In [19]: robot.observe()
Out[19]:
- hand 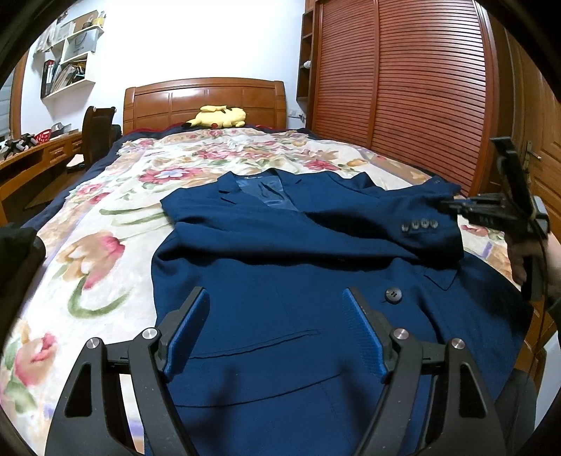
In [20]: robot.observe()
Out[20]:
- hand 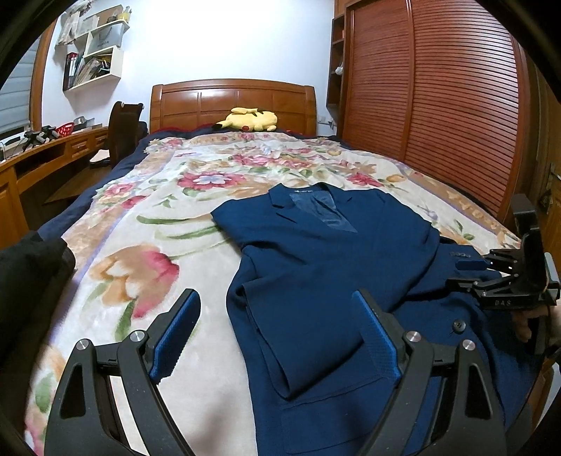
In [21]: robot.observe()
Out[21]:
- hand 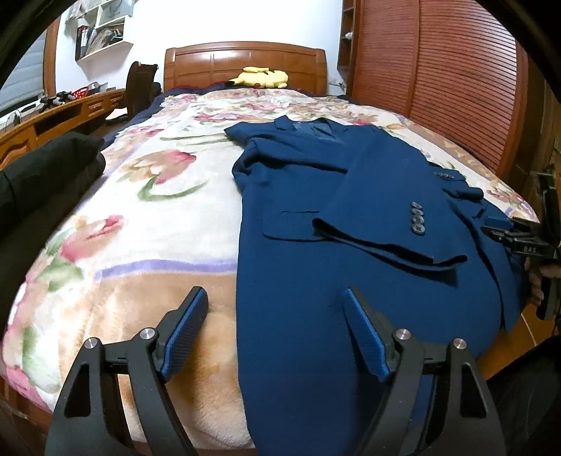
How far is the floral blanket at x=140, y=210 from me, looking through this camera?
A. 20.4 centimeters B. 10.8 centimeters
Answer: A. 20.4 centimeters
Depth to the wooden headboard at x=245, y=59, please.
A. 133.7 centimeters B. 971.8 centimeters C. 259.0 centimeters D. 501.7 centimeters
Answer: A. 133.7 centimeters
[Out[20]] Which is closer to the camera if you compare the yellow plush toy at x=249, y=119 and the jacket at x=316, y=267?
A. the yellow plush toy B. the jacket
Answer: B. the jacket
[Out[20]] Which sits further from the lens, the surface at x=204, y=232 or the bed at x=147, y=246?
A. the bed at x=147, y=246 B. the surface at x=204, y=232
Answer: B. the surface at x=204, y=232
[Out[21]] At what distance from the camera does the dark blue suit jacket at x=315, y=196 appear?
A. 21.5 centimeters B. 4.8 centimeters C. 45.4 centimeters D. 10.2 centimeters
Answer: A. 21.5 centimeters
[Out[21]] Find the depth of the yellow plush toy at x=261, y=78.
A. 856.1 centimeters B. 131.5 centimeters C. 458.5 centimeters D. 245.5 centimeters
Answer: B. 131.5 centimeters
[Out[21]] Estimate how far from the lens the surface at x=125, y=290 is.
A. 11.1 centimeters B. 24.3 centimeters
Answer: A. 11.1 centimeters
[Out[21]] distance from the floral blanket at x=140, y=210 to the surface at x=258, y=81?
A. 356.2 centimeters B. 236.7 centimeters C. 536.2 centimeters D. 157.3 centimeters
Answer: D. 157.3 centimeters
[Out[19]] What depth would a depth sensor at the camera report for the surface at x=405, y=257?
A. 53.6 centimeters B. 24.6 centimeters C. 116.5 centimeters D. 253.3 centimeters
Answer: B. 24.6 centimeters
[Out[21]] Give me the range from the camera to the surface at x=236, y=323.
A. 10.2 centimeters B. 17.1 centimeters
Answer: A. 10.2 centimeters
